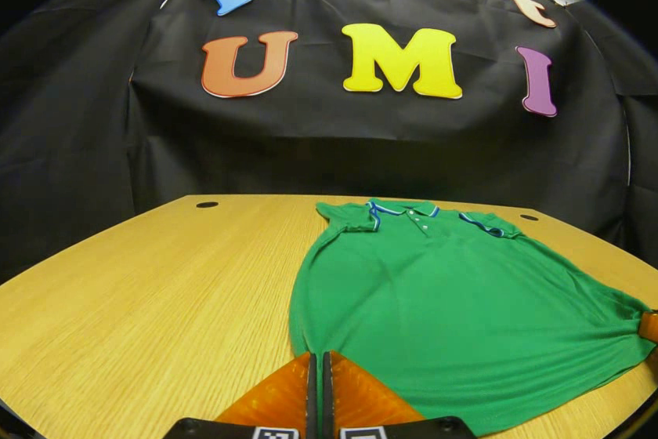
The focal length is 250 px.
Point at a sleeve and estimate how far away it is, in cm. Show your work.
Position in the image: (351, 217)
Opposite edges: (323, 216), (376, 218)
Span in pixels = √((376 − 323)² + (218 − 216)²) = 53 px
Physical span ≈ 9.1 cm
Distance from the camera = focal length × physical span / span in pixels = 250 × 9.1 / 53 = 42.9 cm
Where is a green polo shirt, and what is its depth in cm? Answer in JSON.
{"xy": [435, 294], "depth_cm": 23.0}
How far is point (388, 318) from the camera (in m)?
0.199
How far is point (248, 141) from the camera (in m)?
0.597
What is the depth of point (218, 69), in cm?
51.0
